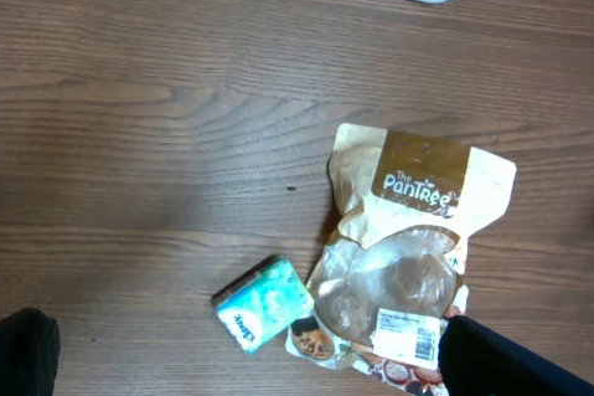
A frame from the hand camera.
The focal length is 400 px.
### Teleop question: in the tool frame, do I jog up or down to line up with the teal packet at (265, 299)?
down

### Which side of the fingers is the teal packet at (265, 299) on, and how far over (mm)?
17 mm to the right

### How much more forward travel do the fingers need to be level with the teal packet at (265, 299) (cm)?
19.6 cm

